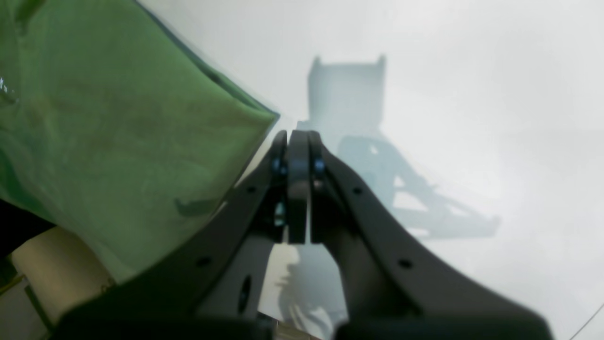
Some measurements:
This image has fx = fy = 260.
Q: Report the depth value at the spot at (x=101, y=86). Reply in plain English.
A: The range from the camera to the spot at (x=101, y=86) is 18.0 centimetres.
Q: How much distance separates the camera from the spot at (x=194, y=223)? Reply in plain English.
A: The z-distance from the camera to the spot at (x=194, y=223) is 21.2 centimetres.
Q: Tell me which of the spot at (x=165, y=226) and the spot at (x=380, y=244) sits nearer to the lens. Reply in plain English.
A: Of the two, the spot at (x=165, y=226) and the spot at (x=380, y=244), the one nearest the camera is the spot at (x=380, y=244).
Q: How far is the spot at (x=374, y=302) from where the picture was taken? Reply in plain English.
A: In camera coordinates, the spot at (x=374, y=302) has a depth of 6.2 centimetres.
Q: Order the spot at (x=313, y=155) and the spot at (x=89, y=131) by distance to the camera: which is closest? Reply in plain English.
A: Weighing the spot at (x=313, y=155) against the spot at (x=89, y=131) for camera distance, the nearer is the spot at (x=313, y=155).
